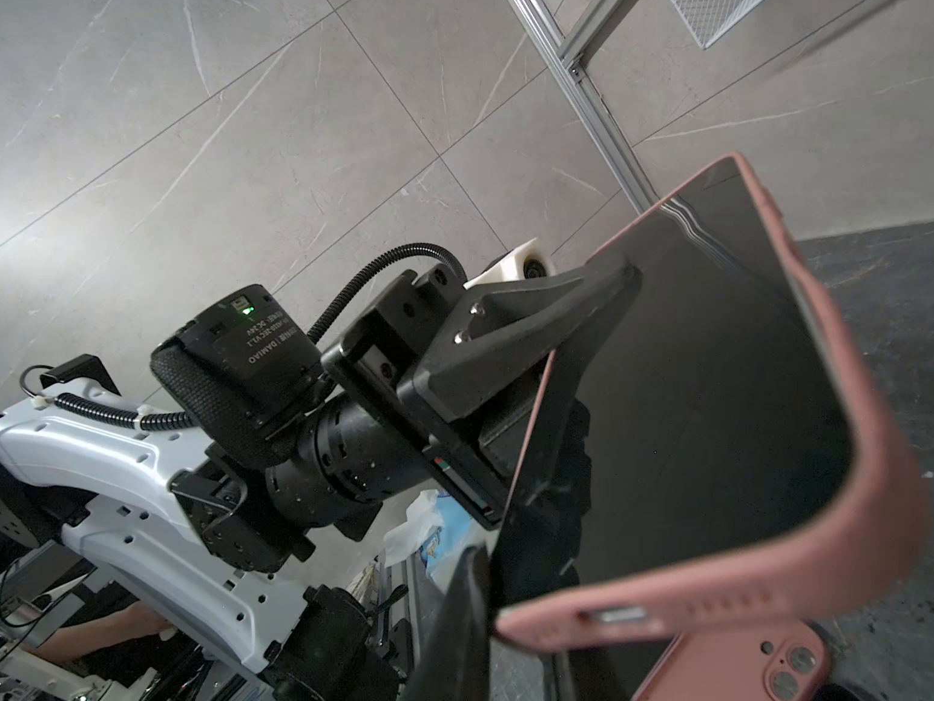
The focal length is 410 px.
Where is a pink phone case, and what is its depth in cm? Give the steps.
Position in the image: (716, 664)
Endpoints: (659, 660), (829, 660)
Span in the image = 829 - 659 = 170 px
True span: about 10.5 cm
Depth = focal length * true span / span in the image = 410 * 10.5 / 170 = 25.3 cm
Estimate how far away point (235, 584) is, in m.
0.363
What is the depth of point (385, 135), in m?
0.677
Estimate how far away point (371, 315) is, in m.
0.157
